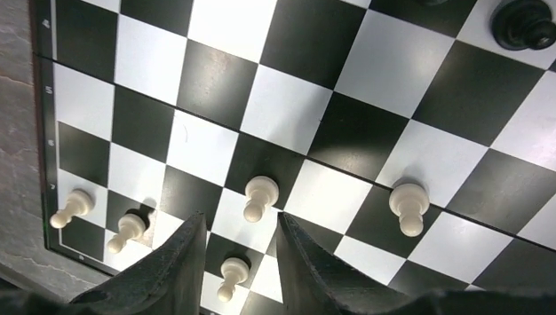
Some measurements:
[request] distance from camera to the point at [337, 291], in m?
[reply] 0.07
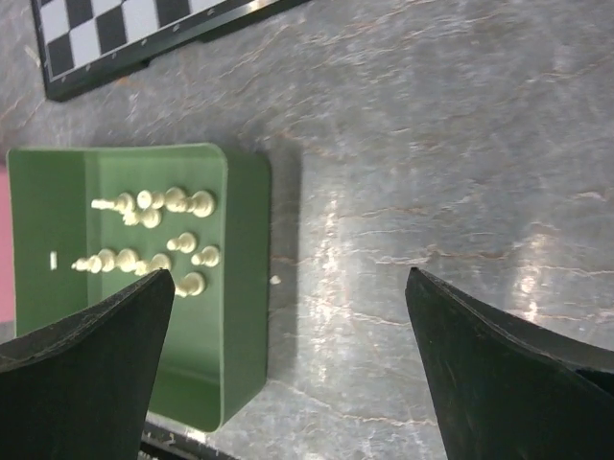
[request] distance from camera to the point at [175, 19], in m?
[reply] 0.30
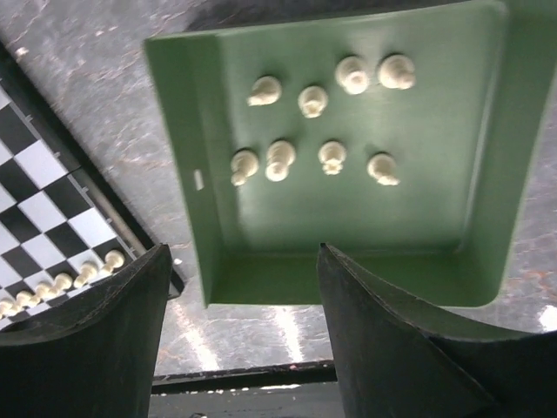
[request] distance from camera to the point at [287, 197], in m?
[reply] 0.29
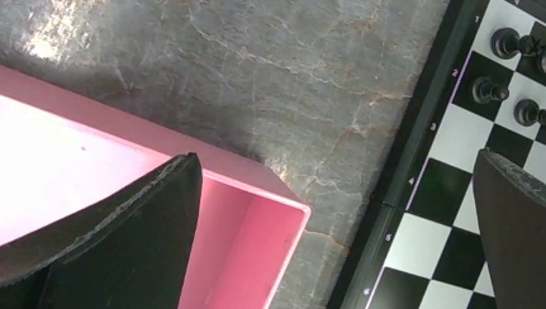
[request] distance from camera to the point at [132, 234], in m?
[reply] 0.10
